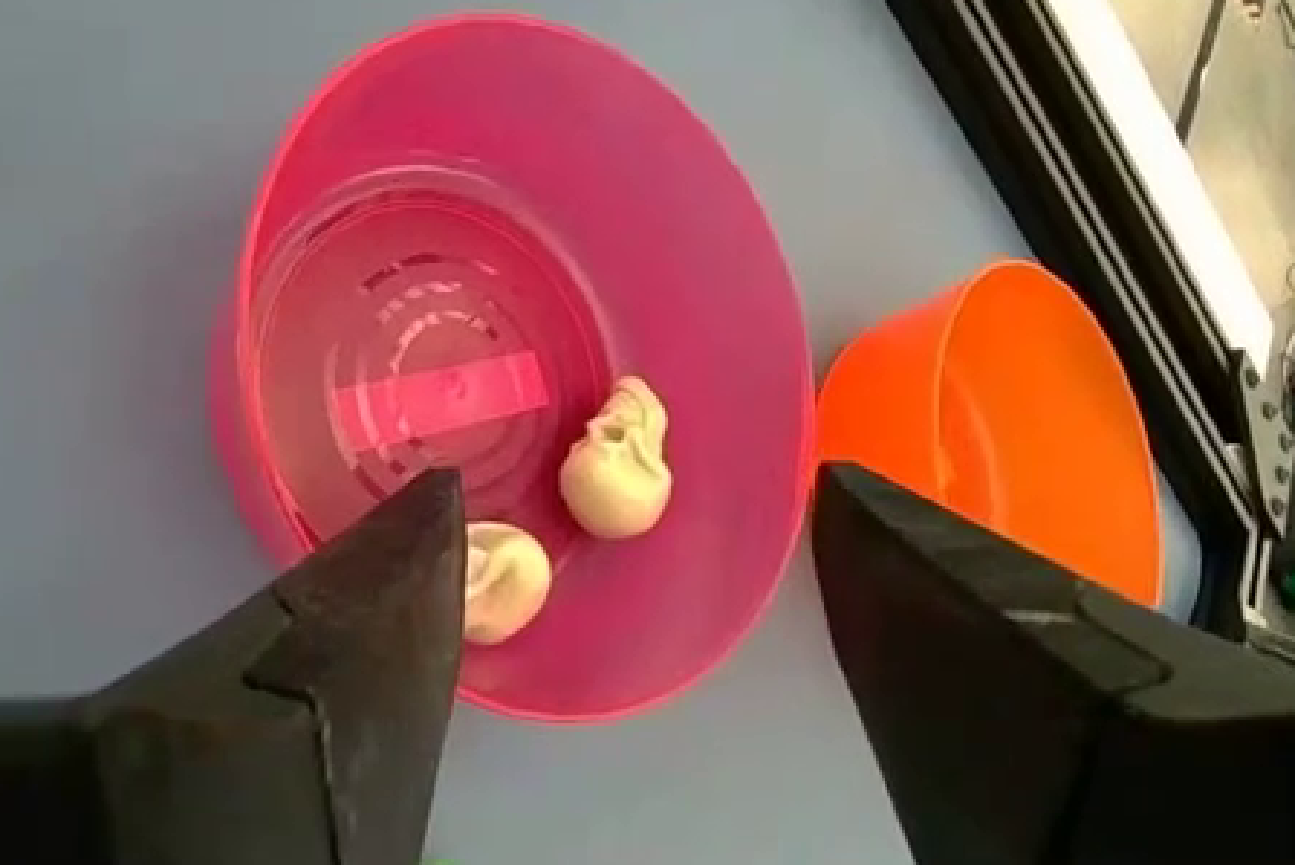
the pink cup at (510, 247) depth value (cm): 21
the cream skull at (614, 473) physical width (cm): 2
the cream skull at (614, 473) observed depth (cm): 19
